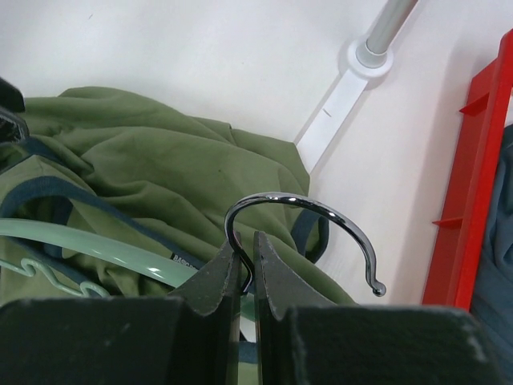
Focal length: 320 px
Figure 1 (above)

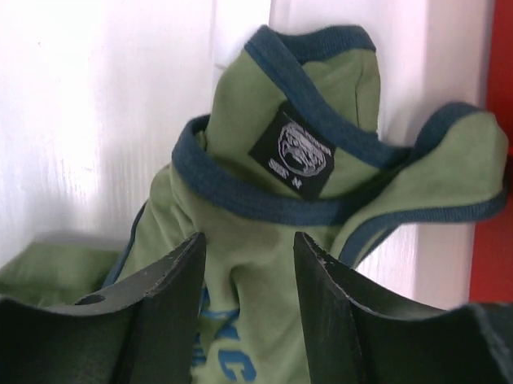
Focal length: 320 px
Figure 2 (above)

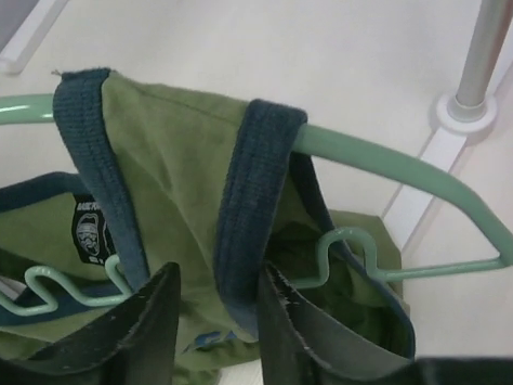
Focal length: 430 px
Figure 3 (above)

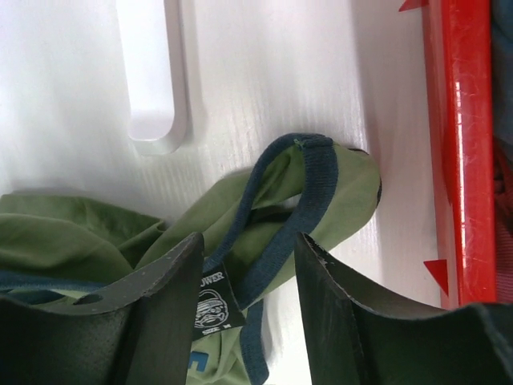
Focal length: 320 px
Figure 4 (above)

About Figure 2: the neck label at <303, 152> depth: 168 millimetres
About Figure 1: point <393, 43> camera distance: 397 millimetres
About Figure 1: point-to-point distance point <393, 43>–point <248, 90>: 201 millimetres
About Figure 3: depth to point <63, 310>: 234 millimetres
